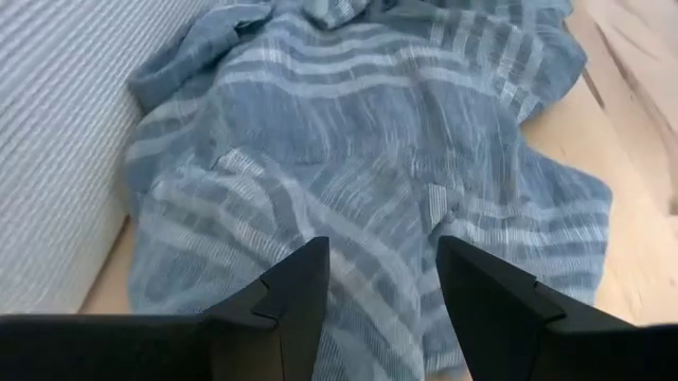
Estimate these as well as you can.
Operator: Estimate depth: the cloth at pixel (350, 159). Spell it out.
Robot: Seven inches.
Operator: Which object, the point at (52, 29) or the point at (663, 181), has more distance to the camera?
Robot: The point at (663, 181).
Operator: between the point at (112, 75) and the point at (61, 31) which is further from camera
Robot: The point at (112, 75).
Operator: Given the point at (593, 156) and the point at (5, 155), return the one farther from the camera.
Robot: The point at (593, 156).
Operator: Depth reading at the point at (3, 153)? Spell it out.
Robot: Five inches.
